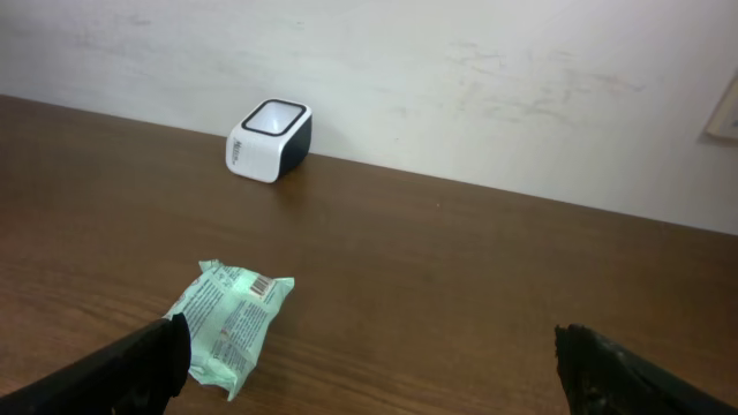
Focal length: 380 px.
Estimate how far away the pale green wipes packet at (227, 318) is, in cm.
27.7
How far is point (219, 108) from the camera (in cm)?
65.7
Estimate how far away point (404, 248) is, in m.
0.434
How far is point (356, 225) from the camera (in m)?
0.465
